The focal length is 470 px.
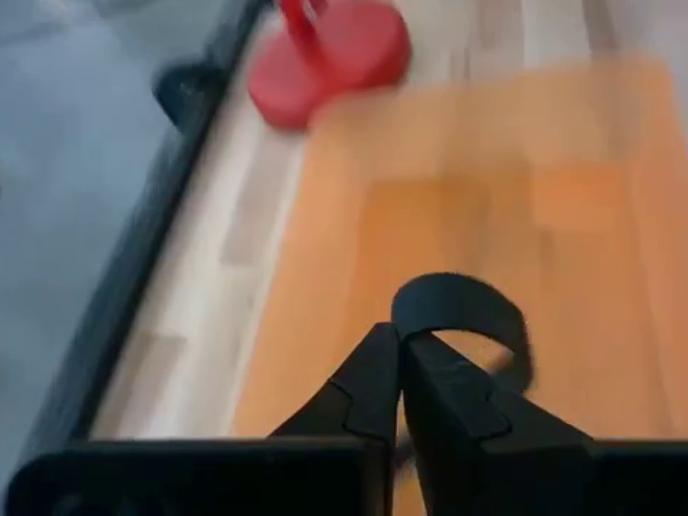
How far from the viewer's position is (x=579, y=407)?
0.686 ft

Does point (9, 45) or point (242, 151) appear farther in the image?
point (9, 45)

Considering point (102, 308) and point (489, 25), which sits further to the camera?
point (489, 25)

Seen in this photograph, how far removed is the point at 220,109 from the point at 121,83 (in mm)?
2425

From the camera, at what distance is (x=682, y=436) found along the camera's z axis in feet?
0.625

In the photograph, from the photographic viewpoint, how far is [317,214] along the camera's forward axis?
298 millimetres

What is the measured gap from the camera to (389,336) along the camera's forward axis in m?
0.096

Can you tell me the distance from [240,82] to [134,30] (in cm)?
282.2

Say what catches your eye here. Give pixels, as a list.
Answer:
- black rubber band (467, 304)

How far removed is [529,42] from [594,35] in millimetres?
44

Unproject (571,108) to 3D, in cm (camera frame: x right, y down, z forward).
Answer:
(12.6, -8.3, 25.3)

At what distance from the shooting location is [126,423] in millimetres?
292

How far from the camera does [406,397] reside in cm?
9.1

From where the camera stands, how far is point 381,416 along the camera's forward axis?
6.3cm

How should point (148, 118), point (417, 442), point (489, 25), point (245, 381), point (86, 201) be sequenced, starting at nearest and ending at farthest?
point (417, 442)
point (245, 381)
point (489, 25)
point (86, 201)
point (148, 118)

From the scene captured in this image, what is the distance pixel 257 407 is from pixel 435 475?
20.8 centimetres

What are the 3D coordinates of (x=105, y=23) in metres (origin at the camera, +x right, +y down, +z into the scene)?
(-1.499, -1.473, 2.945)

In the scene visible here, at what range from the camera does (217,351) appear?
0.975 feet
